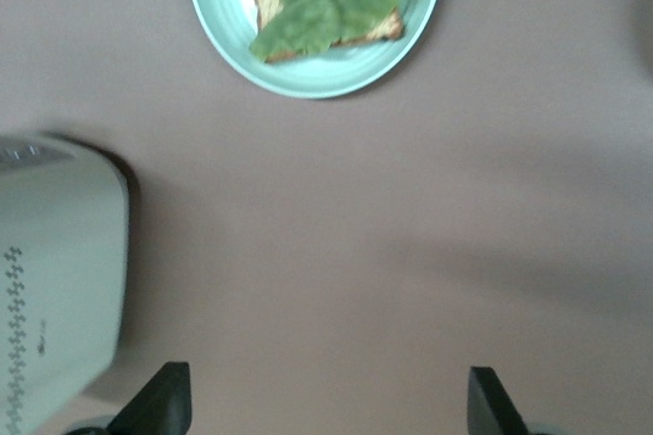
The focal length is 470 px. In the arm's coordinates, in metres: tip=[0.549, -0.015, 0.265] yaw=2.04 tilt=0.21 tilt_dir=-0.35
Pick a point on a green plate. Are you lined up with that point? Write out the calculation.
Green plate: at (224, 4)
Going straight down, the gripper lands at: (393, 215)
Offset right in the image ≈ -0.137 m
Offset up in the image ≈ 0.181 m
Image right, in the arm's axes = (cos(yaw), sin(yaw)) = (cos(2.04), sin(2.04)) = (-0.452, 0.892)
Image up, in the arm's axes = (-sin(yaw), cos(yaw)) = (-0.892, -0.452)
Move = offset right × image right + offset up × image up = -0.137 × (-0.452, 0.892) + 0.181 × (-0.892, -0.452) = (-0.100, -0.204) m
Target = tip + move = (0.549, -0.015) + (-0.100, -0.204) = (0.449, -0.219) m
Distance to move = √((-0.100)² + (-0.204)²) = 0.227 m
Lined up (within 0.02 m)? 0.227 ≥ 0.02, so no
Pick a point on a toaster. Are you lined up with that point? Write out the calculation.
Toaster: at (45, 196)
Going straight down, the gripper lands at: (393, 215)
Offset right in the image ≈ -0.253 m
Offset up in the image ≈ 0.035 m
Image right, in the arm's axes = (cos(yaw), sin(yaw)) = (cos(2.04), sin(2.04)) = (-0.452, 0.892)
Image up, in the arm's axes = (-sin(yaw), cos(yaw)) = (-0.892, -0.452)
Move = offset right × image right + offset up × image up = -0.253 × (-0.452, 0.892) + 0.035 × (-0.892, -0.452) = (0.083, -0.241) m
Target = tip + move = (0.549, -0.015) + (0.083, -0.241) = (0.632, -0.256) m
Distance to move = √(0.083² + (-0.241)²) = 0.255 m
Lined up (within 0.02 m)? 0.255 ≥ 0.02, so no
